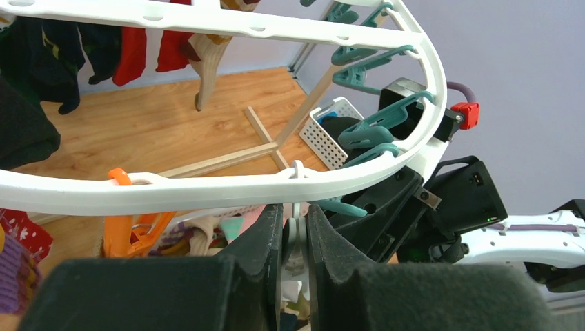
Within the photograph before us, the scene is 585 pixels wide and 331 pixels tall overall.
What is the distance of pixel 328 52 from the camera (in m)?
0.99

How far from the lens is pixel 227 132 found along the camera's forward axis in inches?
29.18

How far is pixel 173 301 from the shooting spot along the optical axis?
31mm

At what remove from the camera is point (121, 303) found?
3.1 centimetres

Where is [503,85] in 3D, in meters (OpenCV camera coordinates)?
(0.491, -0.199, 0.703)

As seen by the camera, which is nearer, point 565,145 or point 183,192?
point 183,192

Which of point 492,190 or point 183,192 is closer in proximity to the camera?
point 183,192

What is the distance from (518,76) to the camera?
67.9 centimetres

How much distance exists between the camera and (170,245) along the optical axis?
45.6cm

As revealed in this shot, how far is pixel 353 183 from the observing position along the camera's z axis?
0.15 metres

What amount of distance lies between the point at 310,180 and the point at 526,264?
0.47 metres

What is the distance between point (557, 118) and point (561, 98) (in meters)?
0.04

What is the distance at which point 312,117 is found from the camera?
816 millimetres

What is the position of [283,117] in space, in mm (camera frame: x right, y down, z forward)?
(-43, -150, 879)

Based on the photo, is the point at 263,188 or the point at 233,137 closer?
the point at 263,188

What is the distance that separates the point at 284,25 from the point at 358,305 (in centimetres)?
19.3

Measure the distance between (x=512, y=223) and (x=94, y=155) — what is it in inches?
26.45

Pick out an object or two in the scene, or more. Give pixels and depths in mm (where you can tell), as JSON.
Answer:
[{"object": "orange clothespin", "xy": [134, 224]}, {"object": "white clothespin", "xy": [296, 238], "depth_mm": 125}]
